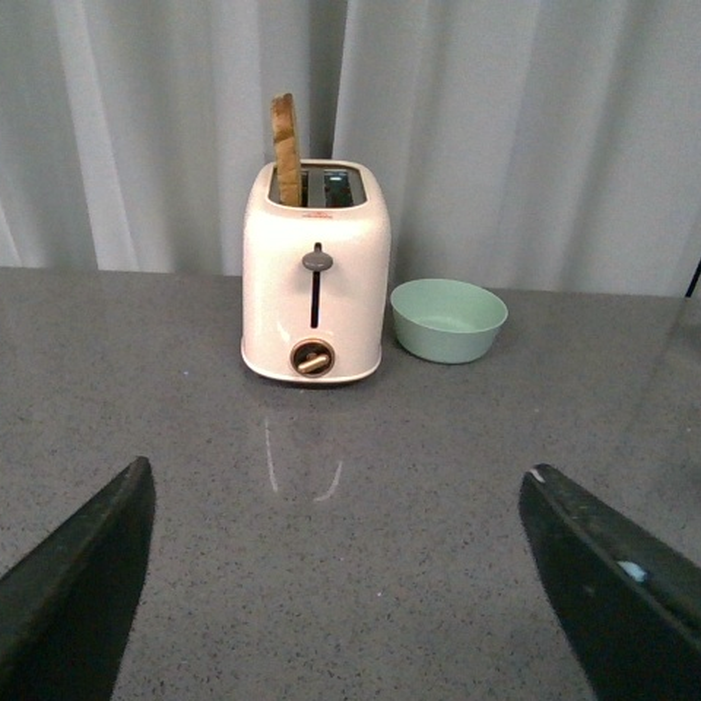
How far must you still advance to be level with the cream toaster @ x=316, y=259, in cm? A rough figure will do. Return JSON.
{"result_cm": 36}
